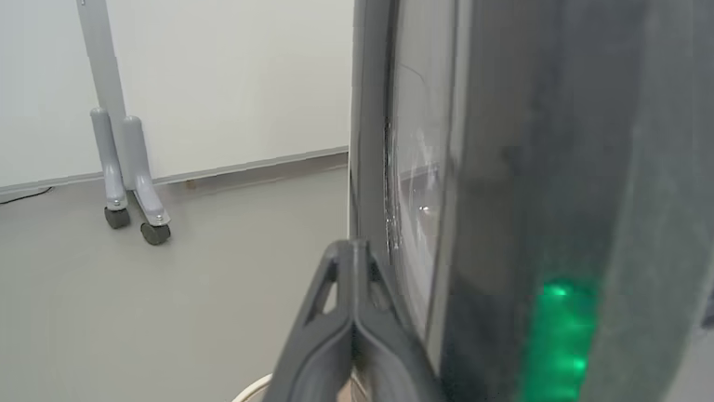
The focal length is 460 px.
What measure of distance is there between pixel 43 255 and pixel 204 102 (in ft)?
1.708

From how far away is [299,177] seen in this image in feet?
4.573

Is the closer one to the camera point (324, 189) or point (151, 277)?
point (151, 277)

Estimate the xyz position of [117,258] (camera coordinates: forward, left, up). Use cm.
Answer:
(99.2, 54.2, -12.7)

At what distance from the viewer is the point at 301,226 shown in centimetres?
112.1

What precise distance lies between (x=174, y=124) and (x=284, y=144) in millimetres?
264

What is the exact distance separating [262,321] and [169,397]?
0.681 ft

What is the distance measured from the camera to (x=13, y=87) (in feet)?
3.153

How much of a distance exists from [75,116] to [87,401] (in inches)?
26.72

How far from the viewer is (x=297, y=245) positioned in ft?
3.390

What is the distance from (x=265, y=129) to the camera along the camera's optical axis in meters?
1.122

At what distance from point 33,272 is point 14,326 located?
0.199 meters

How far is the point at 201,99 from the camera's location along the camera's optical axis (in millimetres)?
1042

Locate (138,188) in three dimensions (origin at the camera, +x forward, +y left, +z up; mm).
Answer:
(1059, 518, 31)

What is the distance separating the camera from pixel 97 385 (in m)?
0.650

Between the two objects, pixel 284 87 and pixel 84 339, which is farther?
pixel 284 87

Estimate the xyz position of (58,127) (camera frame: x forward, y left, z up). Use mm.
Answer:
(1018, 683, 170)

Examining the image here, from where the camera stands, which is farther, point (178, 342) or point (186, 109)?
point (186, 109)

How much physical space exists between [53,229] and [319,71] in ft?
2.592

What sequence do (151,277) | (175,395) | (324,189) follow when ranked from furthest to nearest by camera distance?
1. (324,189)
2. (151,277)
3. (175,395)

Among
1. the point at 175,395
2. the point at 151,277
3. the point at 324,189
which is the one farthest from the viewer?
the point at 324,189

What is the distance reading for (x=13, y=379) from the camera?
663mm

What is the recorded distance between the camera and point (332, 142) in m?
1.203
